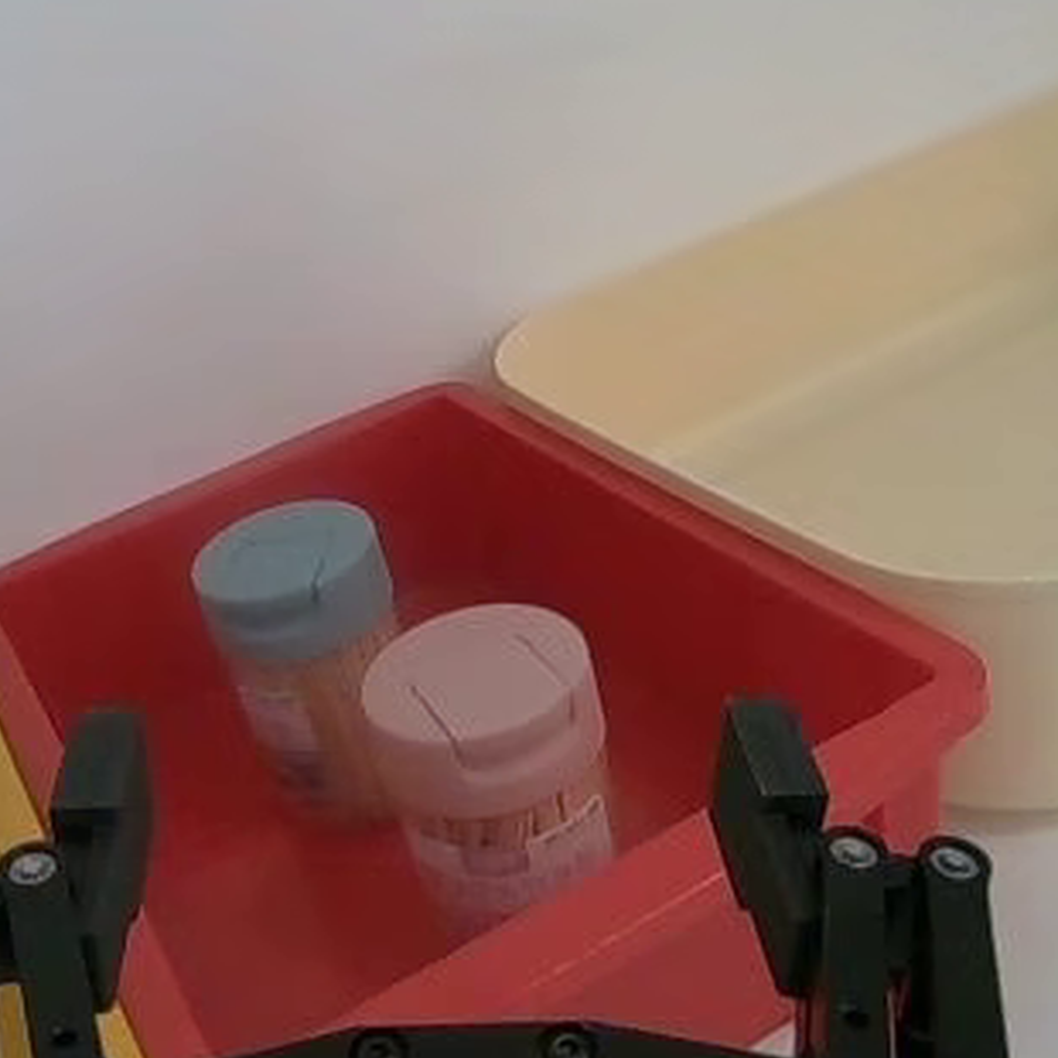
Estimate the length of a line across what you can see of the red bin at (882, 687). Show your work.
True size ~ 21.6 cm
Edges: (2, 739), (984, 698)
Apparent size = sqrt((984 - 2)**2 + (739 - 698)**2) = 983 px
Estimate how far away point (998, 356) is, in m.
0.516
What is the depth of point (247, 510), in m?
0.425
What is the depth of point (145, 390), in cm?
42.9
